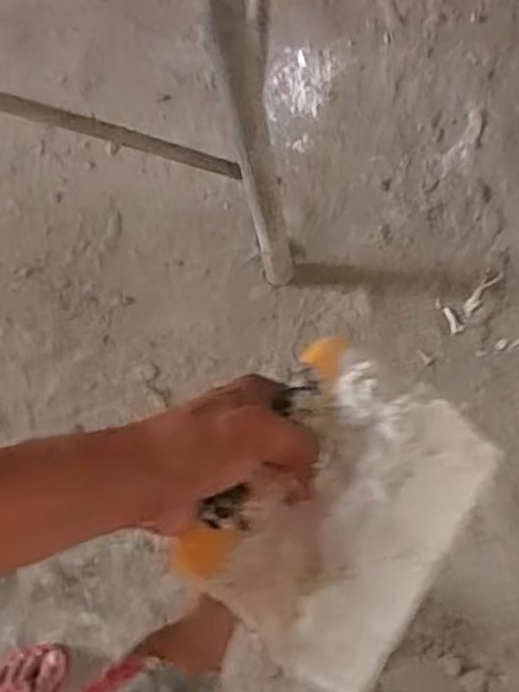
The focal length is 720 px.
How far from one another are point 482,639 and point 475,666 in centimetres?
3.5

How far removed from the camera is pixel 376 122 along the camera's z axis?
4.230 feet

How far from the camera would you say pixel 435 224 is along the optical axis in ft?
4.05

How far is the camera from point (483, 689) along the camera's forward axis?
1.06 meters

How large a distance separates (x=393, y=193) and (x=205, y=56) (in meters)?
0.47

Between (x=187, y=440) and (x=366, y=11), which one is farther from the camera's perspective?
(x=366, y=11)

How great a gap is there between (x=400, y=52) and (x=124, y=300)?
693 mm

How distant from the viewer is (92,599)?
112.9 centimetres

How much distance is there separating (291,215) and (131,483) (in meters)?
0.93

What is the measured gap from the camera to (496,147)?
1237 mm

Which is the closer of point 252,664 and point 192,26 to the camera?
point 252,664

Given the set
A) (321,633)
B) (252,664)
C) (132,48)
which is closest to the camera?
(321,633)

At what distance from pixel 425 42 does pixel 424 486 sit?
45.28 inches

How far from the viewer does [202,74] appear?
4.429 feet

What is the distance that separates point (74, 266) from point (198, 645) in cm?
67.7

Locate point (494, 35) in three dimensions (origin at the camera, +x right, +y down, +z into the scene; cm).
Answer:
(45.7, -60.5, 128.7)

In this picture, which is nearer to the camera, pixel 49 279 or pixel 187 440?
pixel 187 440

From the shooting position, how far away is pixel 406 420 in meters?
0.38

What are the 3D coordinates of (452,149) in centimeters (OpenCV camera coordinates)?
(35.2, -36.0, 124.8)

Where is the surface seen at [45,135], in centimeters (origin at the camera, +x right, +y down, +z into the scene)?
(-39.6, -39.7, 135.1)

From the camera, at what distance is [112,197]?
132.6 cm

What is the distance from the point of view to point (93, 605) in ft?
3.70

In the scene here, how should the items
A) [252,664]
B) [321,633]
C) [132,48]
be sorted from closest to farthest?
[321,633] < [252,664] < [132,48]
